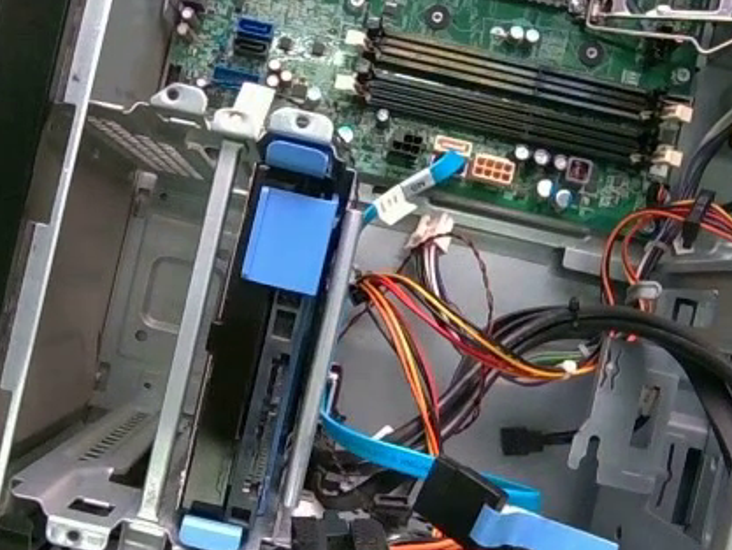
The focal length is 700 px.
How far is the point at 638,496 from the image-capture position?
309mm

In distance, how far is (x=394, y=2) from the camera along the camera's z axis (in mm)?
334

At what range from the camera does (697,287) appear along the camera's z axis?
0.994 ft

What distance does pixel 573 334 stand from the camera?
304 millimetres

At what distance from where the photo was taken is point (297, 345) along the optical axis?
194mm

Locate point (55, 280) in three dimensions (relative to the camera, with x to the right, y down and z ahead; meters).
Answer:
(-0.114, 0.002, 0.244)

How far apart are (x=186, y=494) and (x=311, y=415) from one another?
0.136ft

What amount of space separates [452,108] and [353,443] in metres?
0.17

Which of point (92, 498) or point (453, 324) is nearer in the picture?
point (92, 498)

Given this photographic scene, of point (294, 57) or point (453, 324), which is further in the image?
point (294, 57)

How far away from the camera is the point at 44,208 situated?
6.81 inches

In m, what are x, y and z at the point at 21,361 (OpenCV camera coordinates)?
(-0.090, 0.023, 0.173)

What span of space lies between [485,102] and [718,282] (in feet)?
0.41

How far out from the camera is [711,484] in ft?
1.10

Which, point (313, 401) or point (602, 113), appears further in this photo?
point (602, 113)

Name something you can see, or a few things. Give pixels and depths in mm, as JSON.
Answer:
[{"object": "bright blue plastic rails", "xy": [285, 241], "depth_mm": 189}]

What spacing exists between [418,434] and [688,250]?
0.15 metres

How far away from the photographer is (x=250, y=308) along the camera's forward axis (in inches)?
7.55
